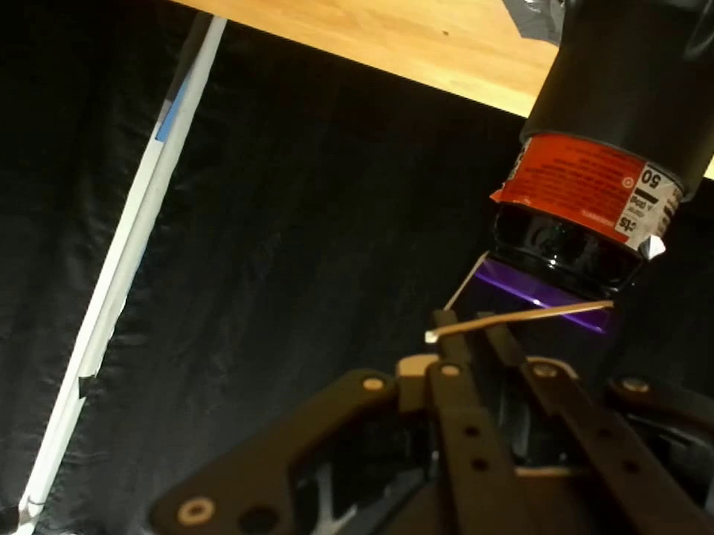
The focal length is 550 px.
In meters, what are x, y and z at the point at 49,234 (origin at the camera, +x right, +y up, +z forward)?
(-0.468, 0.050, 0.842)

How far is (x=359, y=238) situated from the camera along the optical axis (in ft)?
2.628

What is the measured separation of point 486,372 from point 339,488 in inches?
2.19

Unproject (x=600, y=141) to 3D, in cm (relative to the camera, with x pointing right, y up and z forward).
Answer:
(10.0, 5.2, 22.2)

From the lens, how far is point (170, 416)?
94.3cm

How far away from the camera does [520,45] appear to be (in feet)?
1.139

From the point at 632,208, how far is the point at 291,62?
0.695 metres

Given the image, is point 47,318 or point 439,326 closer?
point 439,326

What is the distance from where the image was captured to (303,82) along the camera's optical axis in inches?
32.19

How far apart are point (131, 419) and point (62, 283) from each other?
26.9 cm

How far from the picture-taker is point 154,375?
95.2cm

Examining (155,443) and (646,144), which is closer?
(646,144)

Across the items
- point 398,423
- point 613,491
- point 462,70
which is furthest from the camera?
point 462,70

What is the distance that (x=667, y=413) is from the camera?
10.9 cm

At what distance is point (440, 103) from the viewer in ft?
2.441

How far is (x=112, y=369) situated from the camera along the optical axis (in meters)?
0.983

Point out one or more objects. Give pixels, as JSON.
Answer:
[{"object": "rubber band", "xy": [519, 316]}]

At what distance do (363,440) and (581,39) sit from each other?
0.204m
